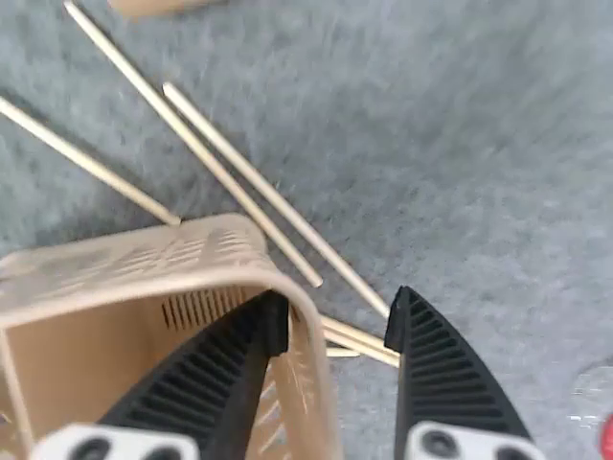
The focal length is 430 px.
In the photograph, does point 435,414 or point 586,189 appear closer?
point 435,414

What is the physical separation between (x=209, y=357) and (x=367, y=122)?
0.566ft

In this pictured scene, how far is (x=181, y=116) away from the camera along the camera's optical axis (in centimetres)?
22.3

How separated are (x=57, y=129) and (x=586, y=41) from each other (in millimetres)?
286

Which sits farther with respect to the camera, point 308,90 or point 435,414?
point 308,90

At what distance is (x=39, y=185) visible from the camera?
0.224 m

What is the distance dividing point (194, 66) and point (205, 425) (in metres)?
0.183

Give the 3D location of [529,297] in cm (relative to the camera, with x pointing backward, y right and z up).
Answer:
(-28.3, 14.7, -4.7)

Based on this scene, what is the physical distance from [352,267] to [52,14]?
7.92 inches

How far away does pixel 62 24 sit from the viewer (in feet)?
0.674

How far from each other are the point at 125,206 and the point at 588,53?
10.57 inches

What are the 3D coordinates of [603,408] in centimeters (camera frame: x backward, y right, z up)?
(-31.9, 22.2, -13.5)

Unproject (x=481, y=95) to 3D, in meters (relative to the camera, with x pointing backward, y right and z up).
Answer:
(-0.241, 0.099, 0.072)

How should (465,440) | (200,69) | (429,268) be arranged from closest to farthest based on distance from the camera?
(465,440) → (200,69) → (429,268)

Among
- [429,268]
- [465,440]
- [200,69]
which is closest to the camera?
[465,440]

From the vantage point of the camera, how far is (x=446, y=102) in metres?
0.240

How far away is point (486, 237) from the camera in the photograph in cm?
26.7

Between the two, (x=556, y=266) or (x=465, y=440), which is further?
(x=556, y=266)

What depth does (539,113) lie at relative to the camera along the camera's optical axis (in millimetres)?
249

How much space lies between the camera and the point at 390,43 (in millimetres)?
227

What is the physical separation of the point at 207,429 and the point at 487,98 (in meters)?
0.229

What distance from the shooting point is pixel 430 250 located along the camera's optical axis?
0.868ft

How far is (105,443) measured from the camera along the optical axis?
7.2cm
